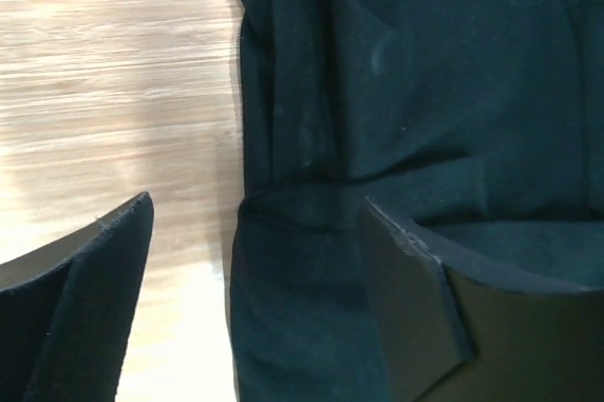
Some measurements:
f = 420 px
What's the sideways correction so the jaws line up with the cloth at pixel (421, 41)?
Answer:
right by 7.8 cm
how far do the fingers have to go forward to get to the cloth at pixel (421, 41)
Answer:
roughly 8.6 cm
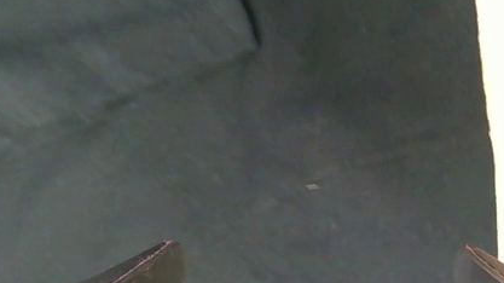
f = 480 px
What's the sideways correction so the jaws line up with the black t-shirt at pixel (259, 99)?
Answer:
left by 2.6 cm
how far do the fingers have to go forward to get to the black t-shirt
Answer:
roughly 8.2 cm
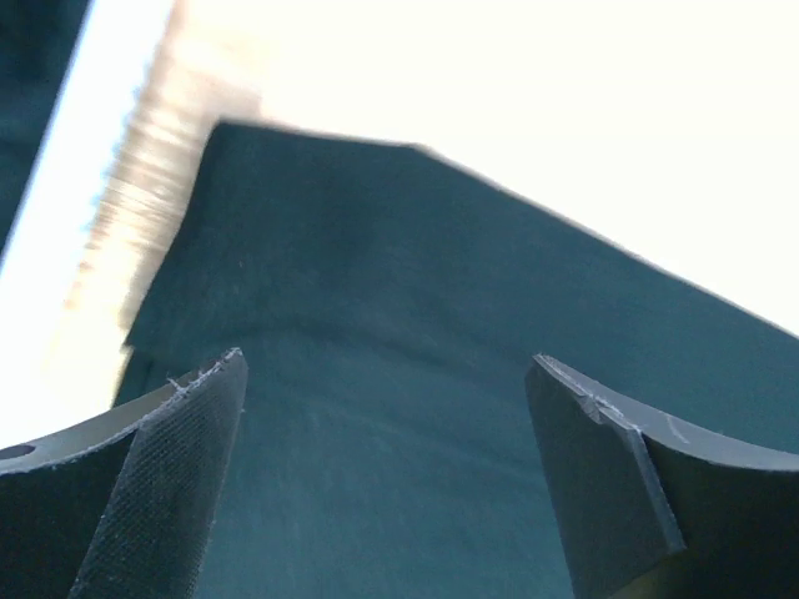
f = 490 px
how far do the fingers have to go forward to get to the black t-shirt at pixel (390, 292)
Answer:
roughly 8.3 cm
